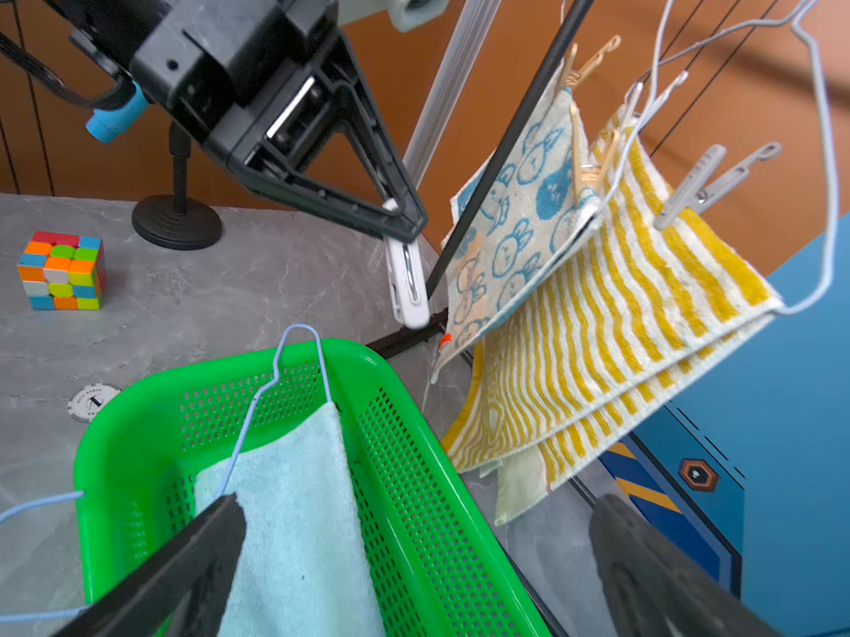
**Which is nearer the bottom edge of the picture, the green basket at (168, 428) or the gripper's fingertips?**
the gripper's fingertips

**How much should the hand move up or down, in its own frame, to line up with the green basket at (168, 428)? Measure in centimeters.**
13.5 centimeters down

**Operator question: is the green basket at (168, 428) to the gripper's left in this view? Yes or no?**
yes

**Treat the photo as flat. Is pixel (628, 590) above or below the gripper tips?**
below

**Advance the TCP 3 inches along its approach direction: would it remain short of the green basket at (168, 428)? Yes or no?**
yes

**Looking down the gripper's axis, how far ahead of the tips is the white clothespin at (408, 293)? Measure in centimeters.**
approximately 9.0 centimeters

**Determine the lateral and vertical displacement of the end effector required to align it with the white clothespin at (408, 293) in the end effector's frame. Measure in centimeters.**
0.6 centimeters left, then 2.1 centimeters up

